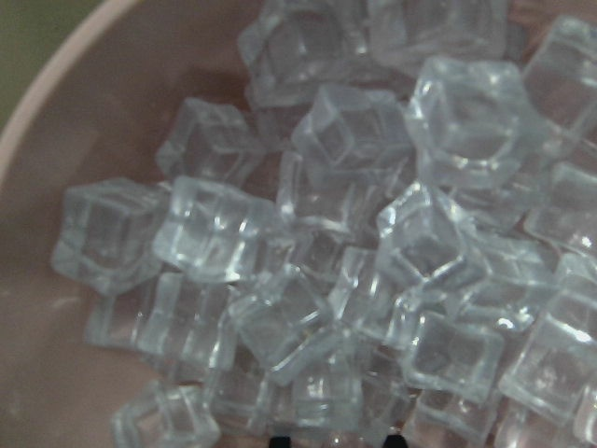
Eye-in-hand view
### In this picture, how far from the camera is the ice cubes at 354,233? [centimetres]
About 12.8 cm

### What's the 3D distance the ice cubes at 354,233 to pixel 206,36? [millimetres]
About 66 mm

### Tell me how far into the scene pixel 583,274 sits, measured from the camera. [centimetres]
About 12.1 cm

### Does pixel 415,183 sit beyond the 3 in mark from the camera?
Yes

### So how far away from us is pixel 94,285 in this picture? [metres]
About 0.114 m

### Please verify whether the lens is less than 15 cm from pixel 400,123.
Yes

